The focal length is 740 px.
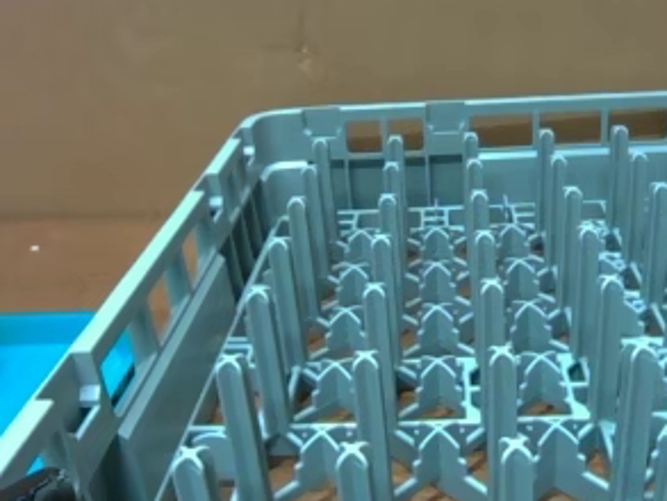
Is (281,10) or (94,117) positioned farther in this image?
(94,117)

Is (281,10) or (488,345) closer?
(488,345)

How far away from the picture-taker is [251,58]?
0.598 m

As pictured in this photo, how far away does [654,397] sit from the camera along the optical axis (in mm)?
273

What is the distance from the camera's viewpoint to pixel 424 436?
33.7cm

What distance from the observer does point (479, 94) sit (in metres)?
0.579

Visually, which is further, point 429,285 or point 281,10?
point 281,10

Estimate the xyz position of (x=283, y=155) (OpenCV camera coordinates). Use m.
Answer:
(-0.036, -0.073, 0.575)

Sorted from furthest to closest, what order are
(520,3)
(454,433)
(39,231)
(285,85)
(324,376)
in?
(39,231) > (285,85) > (520,3) > (324,376) > (454,433)

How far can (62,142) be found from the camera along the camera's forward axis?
2.164 feet

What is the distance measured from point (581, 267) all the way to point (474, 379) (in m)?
0.084

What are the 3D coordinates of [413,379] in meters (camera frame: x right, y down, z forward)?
(0.044, 0.069, 0.394)

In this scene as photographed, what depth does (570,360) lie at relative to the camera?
38.8cm

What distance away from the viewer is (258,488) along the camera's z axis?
0.319 m

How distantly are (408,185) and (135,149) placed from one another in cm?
23.8

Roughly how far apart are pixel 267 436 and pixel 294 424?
0.55 inches

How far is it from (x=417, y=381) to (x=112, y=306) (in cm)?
16.0

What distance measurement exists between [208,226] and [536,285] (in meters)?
0.204

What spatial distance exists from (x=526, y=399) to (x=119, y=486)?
0.194m

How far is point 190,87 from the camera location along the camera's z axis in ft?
2.028

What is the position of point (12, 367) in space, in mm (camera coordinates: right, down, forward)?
(-189, 70, 469)

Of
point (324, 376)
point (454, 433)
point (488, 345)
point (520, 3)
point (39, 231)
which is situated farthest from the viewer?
point (39, 231)

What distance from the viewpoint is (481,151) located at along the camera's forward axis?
1.866 feet
